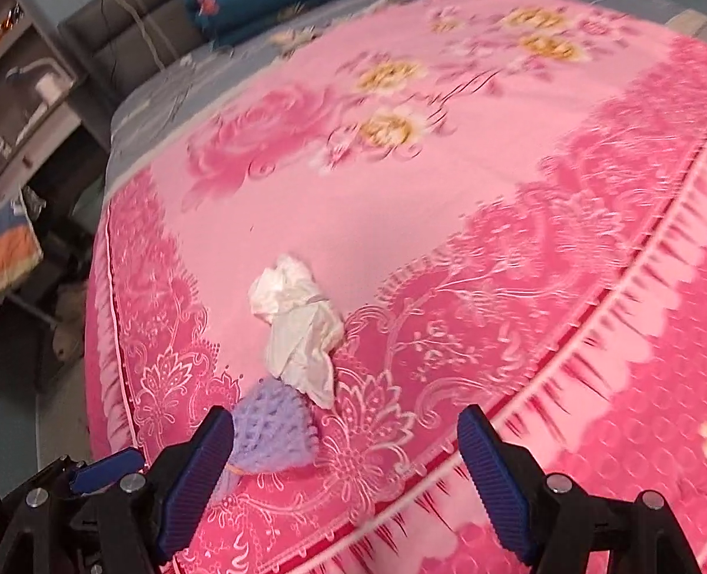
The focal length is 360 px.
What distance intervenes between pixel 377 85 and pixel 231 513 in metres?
0.561

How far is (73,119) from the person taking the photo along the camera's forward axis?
1007 mm

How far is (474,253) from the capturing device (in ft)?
0.914

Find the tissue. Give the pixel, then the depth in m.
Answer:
(298,319), 0.265 m

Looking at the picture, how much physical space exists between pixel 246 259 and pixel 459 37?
21.11 inches

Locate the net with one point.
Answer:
[274,426]

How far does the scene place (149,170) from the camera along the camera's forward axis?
2.088ft

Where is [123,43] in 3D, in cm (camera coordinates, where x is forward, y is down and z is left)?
(114.1, -116.5, 104.7)

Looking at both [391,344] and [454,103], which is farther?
[454,103]

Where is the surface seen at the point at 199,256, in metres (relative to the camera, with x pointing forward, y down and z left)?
(0.396, -0.037, 0.180)

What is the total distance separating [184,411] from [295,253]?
181 mm

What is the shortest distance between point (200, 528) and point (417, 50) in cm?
70.2

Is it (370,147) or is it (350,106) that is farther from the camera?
(350,106)

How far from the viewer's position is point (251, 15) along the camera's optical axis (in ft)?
3.293

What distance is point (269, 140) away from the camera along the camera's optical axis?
50.2cm

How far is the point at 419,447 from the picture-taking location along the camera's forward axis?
0.211 m

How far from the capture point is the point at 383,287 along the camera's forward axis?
0.951ft

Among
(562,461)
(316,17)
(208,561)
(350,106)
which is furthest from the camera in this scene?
(316,17)

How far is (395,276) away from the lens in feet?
0.960
